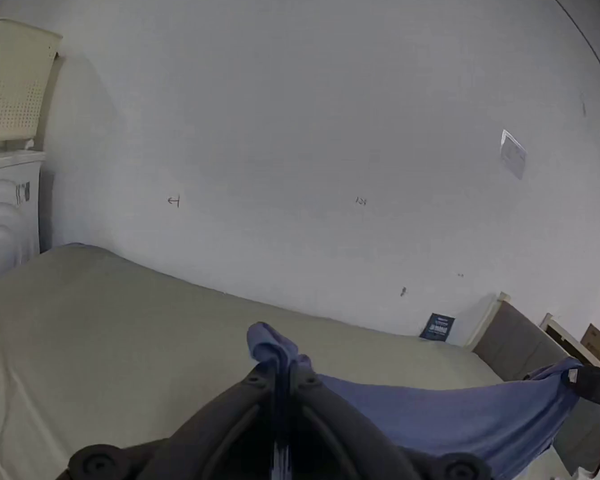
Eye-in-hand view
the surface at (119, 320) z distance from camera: 53.1 cm
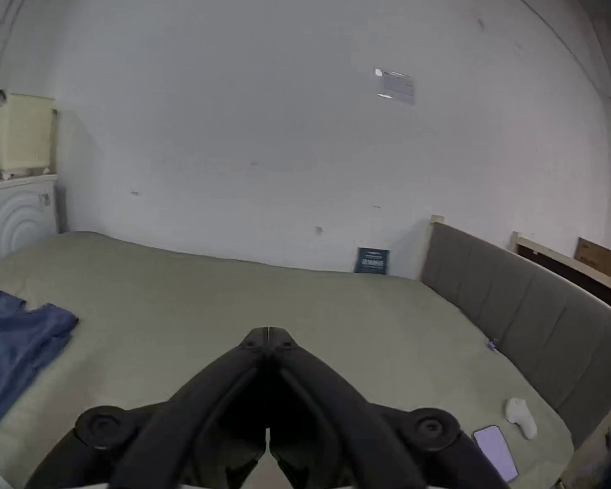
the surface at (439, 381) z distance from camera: 48.8 cm
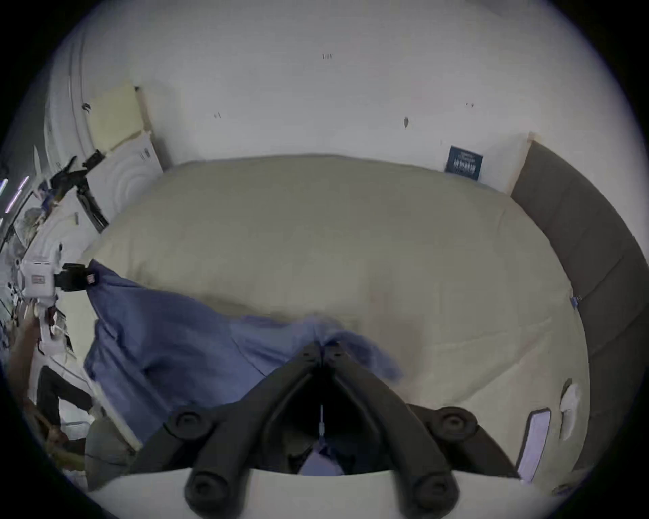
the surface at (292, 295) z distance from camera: 31.9 cm
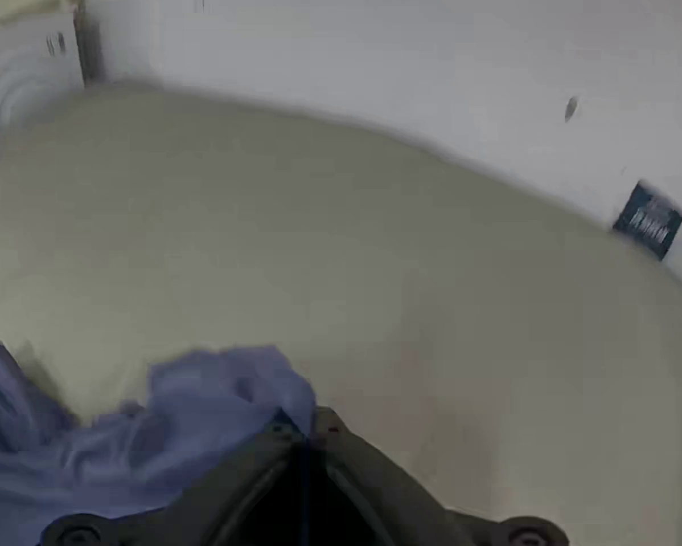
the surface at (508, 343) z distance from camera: 31.1 cm
